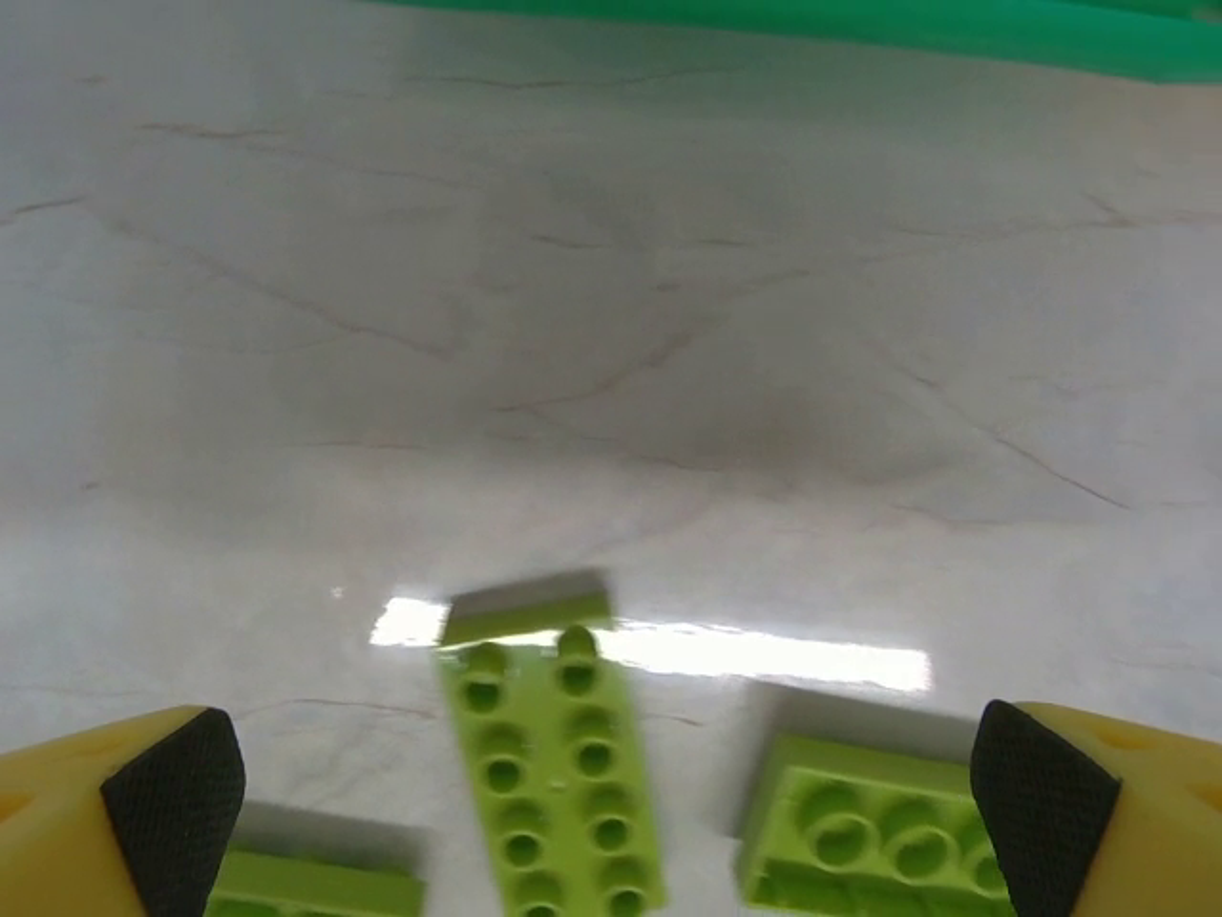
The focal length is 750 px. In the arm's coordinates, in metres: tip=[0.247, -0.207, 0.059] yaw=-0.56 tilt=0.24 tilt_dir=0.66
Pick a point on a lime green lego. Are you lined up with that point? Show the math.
Lime green lego: pixel (541, 711)
Going straight down, the gripper lands at: (586, 621)
Gap right in the picture ≈ -0.007 m
Gap up in the picture ≈ -0.016 m
Picture right, in the arm's axes = (cos(yaw), sin(yaw)) = (cos(-0.56), sin(-0.56)) = (0.847, -0.531)
Picture up, in the arm's axes = (-sin(yaw), cos(yaw)) = (0.531, 0.847)
Move = gap right × picture right + gap up × picture up = -0.007 × (0.847, -0.531) + (-0.016) × (0.531, 0.847) = (-0.014, -0.010) m
Target = tip + move = (0.247, -0.207) + (-0.014, -0.010) = (0.233, -0.217) m
Length of the move = √((-0.014)² + (-0.010)²) = 0.017 m
Lined up (within 0.02 m)? 0.017 < 0.02, so yes
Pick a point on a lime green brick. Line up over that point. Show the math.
Lime green brick: pixel (256, 887)
Going straight down, the gripper lands at: (586, 621)
Gap right in the picture ≈ -0.060 m
Gap up in the picture ≈ -0.051 m
Picture right, in the arm's axes = (cos(yaw), sin(yaw)) = (cos(-0.56), sin(-0.56)) = (0.847, -0.531)
Picture up, in the arm's axes = (-sin(yaw), cos(yaw)) = (0.531, 0.847)
Move = gap right × picture right + gap up × picture up = -0.060 × (0.847, -0.531) + (-0.051) × (0.531, 0.847) = (-0.078, -0.011) m
Target = tip + move = (0.247, -0.207) + (-0.078, -0.011) = (0.169, -0.218) m
Length of the move = √((-0.078)² + (-0.011)²) = 0.079 m
Already lined up (within 0.02 m)? 0.079 ≥ 0.02, so no
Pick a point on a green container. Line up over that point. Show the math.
Green container: pixel (1142, 39)
Going straight down, the gripper lands at: (586, 621)
Gap right in the picture ≈ 0.083 m
Gap up in the picture ≈ 0.091 m
Picture right, in the arm's axes = (cos(yaw), sin(yaw)) = (cos(-0.56), sin(-0.56)) = (0.847, -0.531)
Picture up, in the arm's axes = (-sin(yaw), cos(yaw)) = (0.531, 0.847)
Move = gap right × picture right + gap up × picture up = 0.083 × (0.847, -0.531) + 0.091 × (0.531, 0.847) = (0.119, 0.033) m
Target = tip + move = (0.247, -0.207) + (0.119, 0.033) = (0.366, -0.174) m
Length of the move = √(0.119² + 0.033²) = 0.123 m
Already lined up (within 0.02 m)? 0.123 ≥ 0.02, so no
